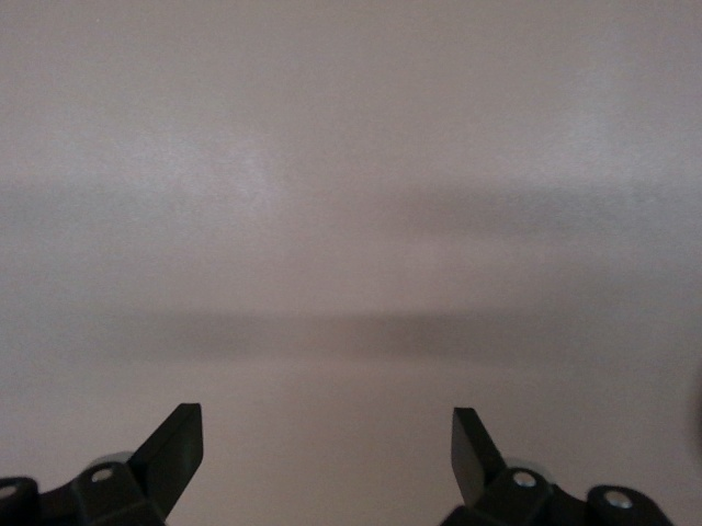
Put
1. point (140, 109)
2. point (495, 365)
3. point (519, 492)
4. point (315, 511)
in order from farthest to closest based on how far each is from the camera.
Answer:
1. point (315, 511)
2. point (495, 365)
3. point (140, 109)
4. point (519, 492)

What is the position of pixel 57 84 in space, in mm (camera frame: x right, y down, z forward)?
(-185, -114, 263)

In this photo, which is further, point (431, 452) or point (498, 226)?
point (431, 452)

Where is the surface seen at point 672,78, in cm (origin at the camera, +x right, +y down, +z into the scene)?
(19.6, -11.7, 25.9)

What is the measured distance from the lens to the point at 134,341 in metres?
0.291

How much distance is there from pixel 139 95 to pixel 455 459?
0.270m

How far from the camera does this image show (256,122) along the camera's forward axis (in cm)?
26.6

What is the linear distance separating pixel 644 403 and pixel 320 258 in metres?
0.248

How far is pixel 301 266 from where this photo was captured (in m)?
0.280

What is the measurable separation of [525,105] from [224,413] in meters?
0.287

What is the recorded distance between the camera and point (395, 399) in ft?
0.970

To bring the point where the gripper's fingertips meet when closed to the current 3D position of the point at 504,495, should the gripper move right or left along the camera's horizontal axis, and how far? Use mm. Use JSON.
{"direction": "right", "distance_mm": 46}

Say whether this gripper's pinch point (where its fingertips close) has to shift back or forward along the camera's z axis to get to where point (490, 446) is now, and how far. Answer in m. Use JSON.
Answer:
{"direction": "back", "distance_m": 0.041}

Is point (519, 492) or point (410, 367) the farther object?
point (410, 367)

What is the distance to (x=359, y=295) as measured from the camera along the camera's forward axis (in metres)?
0.283

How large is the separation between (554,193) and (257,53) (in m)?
0.206

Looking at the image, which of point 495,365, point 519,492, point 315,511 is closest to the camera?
point 519,492

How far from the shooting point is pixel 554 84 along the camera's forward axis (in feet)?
0.855

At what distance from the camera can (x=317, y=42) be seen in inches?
10.14

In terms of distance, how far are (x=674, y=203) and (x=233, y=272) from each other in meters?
0.290

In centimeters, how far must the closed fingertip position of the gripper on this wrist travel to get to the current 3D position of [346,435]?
14.8

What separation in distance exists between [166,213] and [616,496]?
27.1 centimetres

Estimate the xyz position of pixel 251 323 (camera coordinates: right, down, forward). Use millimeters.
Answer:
(-69, 38, 287)

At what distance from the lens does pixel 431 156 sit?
0.879 ft

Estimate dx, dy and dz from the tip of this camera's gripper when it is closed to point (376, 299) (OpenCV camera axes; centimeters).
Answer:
(2.5, -4.1, 11.9)

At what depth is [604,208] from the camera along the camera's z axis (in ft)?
0.895

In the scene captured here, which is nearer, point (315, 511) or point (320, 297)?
point (320, 297)
